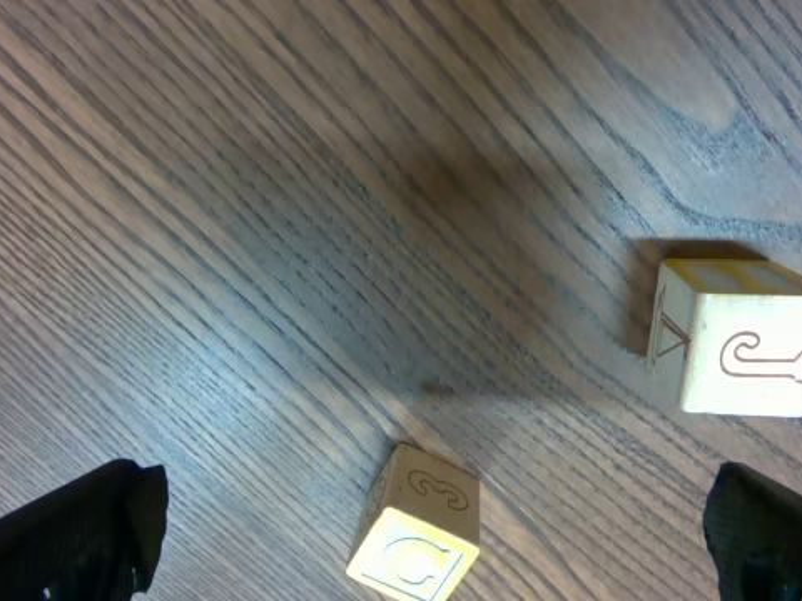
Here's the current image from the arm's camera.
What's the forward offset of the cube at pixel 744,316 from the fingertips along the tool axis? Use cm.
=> 3.7 cm
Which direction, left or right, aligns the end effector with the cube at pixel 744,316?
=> Right
